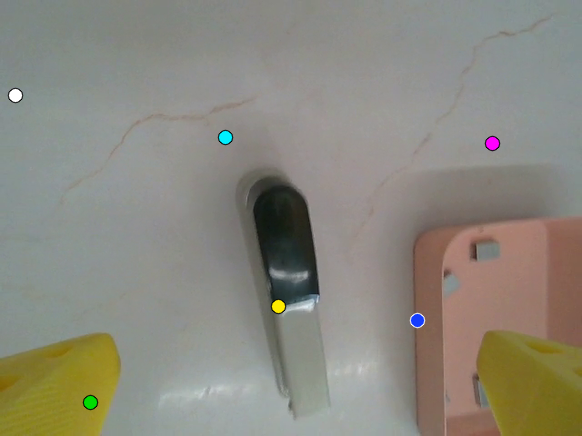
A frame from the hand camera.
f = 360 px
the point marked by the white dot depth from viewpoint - 19.4 centimetres.
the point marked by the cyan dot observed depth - 22.0 centimetres.
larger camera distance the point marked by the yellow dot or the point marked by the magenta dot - The point marked by the magenta dot.
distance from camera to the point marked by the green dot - 8.3 centimetres.
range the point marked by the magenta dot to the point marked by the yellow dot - 19.8 centimetres.
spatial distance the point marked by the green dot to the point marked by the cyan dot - 16.5 centimetres.
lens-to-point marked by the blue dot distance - 25.3 centimetres.
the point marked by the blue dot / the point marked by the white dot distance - 28.5 centimetres.
